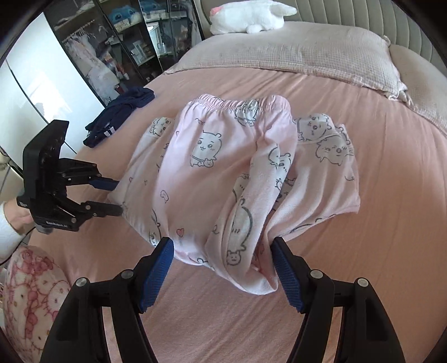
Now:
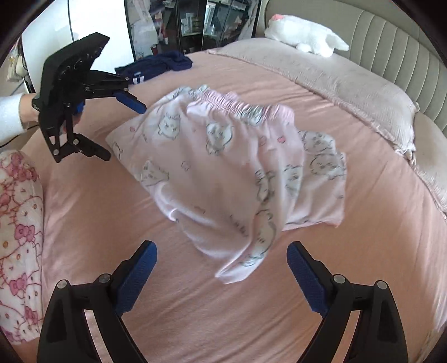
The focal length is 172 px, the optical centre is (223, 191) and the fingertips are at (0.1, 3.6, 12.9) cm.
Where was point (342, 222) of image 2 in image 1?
[361, 205]
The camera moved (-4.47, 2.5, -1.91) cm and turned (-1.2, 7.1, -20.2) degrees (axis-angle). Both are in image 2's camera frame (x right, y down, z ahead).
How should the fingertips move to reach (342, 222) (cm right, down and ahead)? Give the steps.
Same point in image 1: (361, 205)
Lens distortion: too large to triangulate
Estimated depth ≈ 14.9 cm
Right of the camera ≈ 12.7 cm
Down from the camera ≈ 3.3 cm
Offset = (right, down, depth) - fingertips = (12.7, 3.3, 14.9) - (0.1, 3.6, 12.9) = (12.6, -0.3, 2.0) cm
Between the fingers? no
